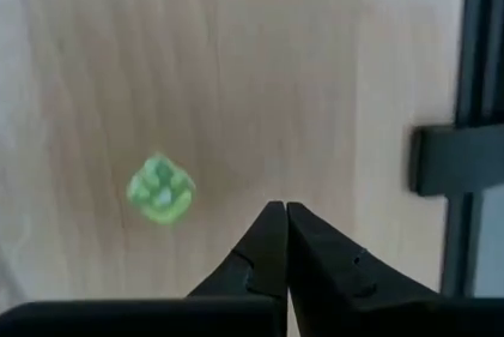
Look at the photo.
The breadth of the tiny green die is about 1.9 centimeters.
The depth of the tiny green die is 11.2 centimeters.
